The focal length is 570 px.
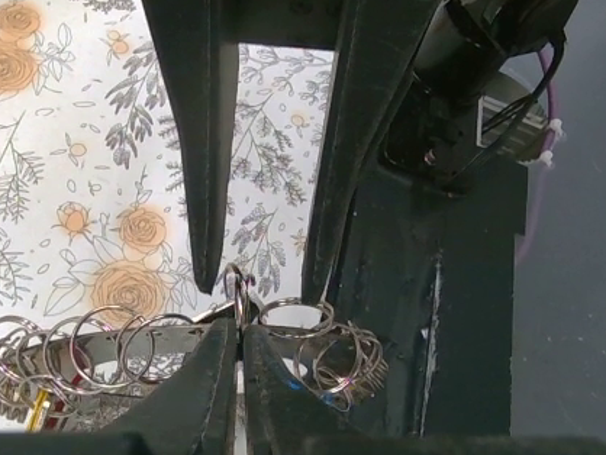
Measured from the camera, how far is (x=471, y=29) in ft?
1.294

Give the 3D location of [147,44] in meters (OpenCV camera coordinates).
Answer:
(-0.107, -0.125, 0.388)

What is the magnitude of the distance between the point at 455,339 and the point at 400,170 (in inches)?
4.82

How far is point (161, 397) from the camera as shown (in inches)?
3.55

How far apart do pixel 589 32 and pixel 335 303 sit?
0.404 m

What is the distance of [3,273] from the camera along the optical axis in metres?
0.282

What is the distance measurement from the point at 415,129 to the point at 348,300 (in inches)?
5.71

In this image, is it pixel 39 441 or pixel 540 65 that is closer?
pixel 39 441

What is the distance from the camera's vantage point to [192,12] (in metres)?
0.116

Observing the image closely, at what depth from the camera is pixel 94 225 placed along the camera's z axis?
312 millimetres

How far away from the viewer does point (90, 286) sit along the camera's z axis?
295 millimetres

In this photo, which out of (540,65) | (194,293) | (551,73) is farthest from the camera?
(540,65)

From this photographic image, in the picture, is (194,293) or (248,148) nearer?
(194,293)

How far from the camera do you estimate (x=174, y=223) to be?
330 millimetres

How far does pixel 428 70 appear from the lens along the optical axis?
1.398 ft

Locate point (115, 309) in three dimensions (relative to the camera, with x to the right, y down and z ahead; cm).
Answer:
(-10.0, 4.3, 29.1)

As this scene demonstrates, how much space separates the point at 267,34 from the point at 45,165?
0.215 metres

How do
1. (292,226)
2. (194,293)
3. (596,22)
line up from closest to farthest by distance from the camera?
(194,293)
(292,226)
(596,22)

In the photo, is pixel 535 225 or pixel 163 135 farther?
pixel 535 225

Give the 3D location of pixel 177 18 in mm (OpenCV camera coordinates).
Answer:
(-26, -42, 116)

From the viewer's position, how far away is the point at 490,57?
40.5 centimetres

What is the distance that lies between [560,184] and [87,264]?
1.153 feet
